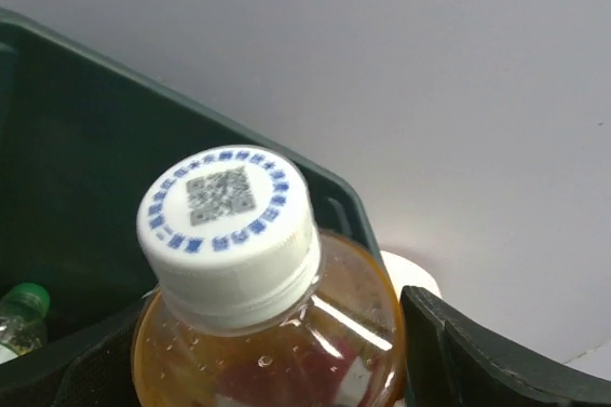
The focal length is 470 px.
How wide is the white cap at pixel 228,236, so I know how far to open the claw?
3.1 centimeters

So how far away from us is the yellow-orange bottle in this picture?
9.9 centimeters

